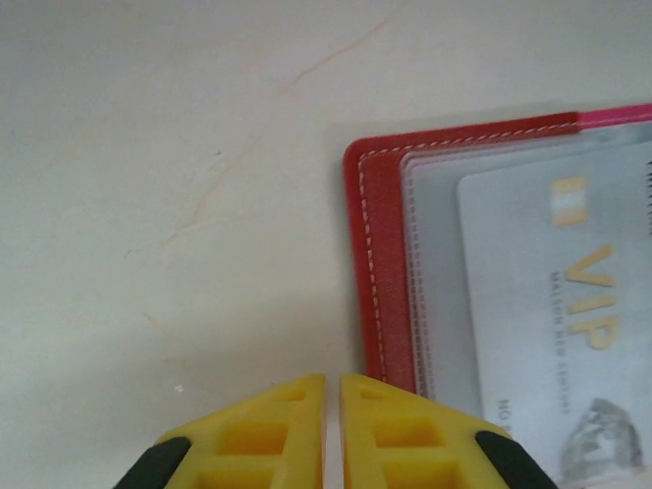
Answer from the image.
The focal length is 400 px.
Question: From this vantage point, how far off is point (x=476, y=155)? Tell me briefly.
Answer: The camera is separated from point (x=476, y=155) by 3.8 inches.

Question: Point (x=418, y=313): more than 7 inches from the lens or not? Write 1 for yes and 0 for no.
Answer: 0

Question: How far away from the viewer does point (x=437, y=95) sit? Answer in a sentence.
Answer: The estimated depth of point (x=437, y=95) from the camera is 3.7 inches.

Question: I need to know if point (x=95, y=416) is closer than 3 inches to the camera. Write 1 for yes and 0 for no.
Answer: 0

